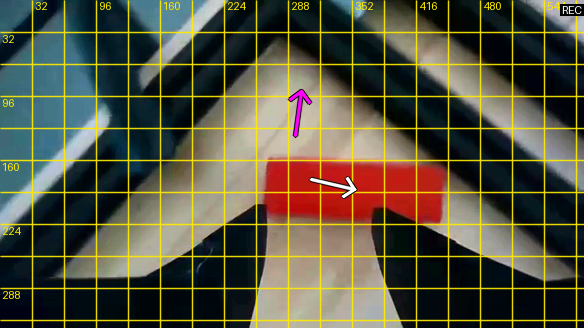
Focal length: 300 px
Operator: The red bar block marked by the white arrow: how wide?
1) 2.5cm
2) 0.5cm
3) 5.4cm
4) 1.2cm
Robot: 1) 2.5cm
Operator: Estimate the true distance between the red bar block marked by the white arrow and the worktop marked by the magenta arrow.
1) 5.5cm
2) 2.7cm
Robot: 1) 5.5cm
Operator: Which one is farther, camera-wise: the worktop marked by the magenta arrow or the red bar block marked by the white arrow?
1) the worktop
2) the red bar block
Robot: 1) the worktop
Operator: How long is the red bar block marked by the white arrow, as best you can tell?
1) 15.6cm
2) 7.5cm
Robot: 2) 7.5cm
